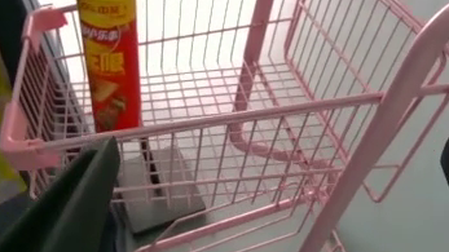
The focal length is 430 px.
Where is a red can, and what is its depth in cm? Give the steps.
Location: (108, 52)
Opposite edges: (84, 53), (138, 44)
Size in the image = sqrt((138 - 84)^2 + (53 - 44)^2) = 55 px
Actual size: about 6.2 cm
Depth = focal length * actual size / size in the image = 430 * 6.2 / 55 = 48.5 cm
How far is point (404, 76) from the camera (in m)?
0.378
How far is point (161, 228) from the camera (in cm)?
119.6
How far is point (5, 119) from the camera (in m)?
0.434
